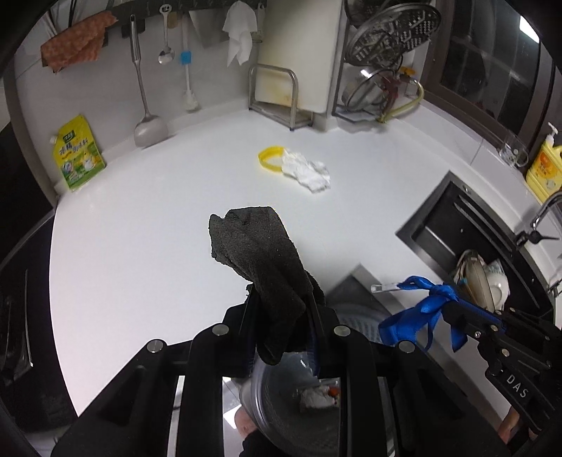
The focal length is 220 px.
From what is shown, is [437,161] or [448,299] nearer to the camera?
[448,299]

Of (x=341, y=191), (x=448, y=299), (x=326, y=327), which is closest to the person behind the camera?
(x=326, y=327)

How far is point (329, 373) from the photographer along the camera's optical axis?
0.065m

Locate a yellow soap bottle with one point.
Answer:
[544, 168]

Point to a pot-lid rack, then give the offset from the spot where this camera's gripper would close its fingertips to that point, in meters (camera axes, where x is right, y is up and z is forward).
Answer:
(339,88), offset (0.154, 0.423, 0.328)

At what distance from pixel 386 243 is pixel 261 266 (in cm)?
28.0

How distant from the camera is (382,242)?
0.319m

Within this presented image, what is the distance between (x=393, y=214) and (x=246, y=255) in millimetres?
344

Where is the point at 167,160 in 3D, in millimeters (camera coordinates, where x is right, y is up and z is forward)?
(-267, 175, 431)

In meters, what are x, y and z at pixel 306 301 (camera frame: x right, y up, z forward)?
(0.013, -0.034, 0.106)

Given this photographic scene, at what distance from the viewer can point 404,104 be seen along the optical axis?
1.857 feet

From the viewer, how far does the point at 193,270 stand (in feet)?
0.887

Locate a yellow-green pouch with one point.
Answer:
(77, 154)

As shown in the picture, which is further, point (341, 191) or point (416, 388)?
point (341, 191)

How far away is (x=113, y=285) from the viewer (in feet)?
0.787

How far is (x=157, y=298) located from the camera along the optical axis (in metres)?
0.240

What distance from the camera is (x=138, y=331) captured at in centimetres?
20.9

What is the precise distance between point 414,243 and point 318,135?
370 mm

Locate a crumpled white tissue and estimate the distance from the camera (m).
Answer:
(307, 172), 0.383 m

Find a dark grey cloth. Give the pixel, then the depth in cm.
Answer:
(260, 260), 10.5 cm

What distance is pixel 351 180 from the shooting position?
41.1 centimetres

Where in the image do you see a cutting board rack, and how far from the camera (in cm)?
(294, 98), 45.7 cm

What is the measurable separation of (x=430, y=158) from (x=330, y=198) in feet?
1.522
